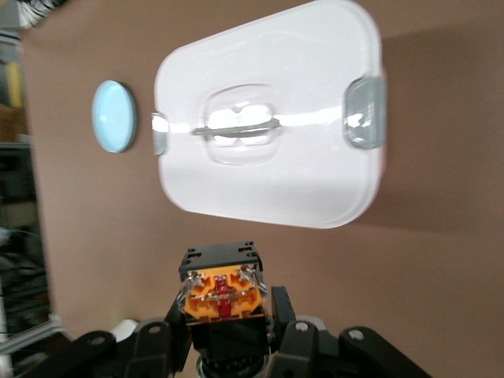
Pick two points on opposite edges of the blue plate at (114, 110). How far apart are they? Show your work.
Real size ≈ 18.4 cm
Edges: (114, 81), (114, 152)
Apparent size = 152 − 81 = 71 px
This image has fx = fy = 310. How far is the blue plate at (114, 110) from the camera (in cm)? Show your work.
Depth = focal length × real size ÷ apparent size = 310 × 18.4 ÷ 71 = 80.3 cm
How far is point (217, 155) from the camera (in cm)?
41.1
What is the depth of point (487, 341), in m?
0.381
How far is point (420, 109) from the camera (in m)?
0.394
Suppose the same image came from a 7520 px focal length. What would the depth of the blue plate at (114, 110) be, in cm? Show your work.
Depth = focal length × real size ÷ apparent size = 7520 × 18.4 ÷ 71 = 1948.8 cm
